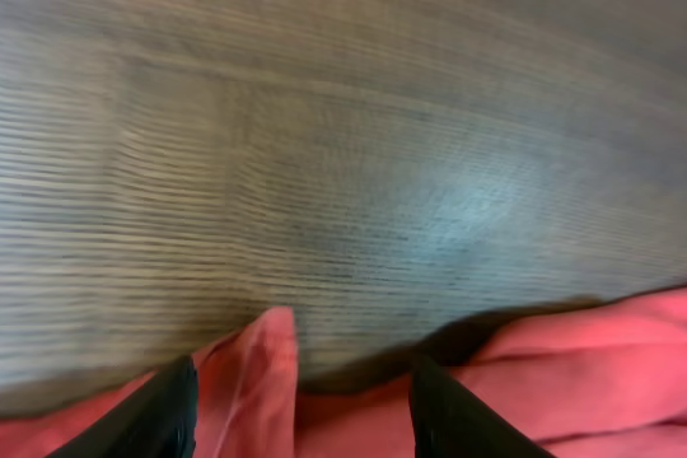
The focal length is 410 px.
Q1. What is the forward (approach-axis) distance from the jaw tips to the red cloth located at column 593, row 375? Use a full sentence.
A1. Along the gripper's pointing direction, the red cloth located at column 593, row 375 lies ahead of the fingertips by 6.1 centimetres.

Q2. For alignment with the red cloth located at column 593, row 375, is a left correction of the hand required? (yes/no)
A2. no

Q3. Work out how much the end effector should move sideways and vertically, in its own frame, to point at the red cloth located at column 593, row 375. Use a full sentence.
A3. To line the gripper up with the red cloth located at column 593, row 375 in its own frame, it should move 12.5 centimetres to the right and 6.2 centimetres down.

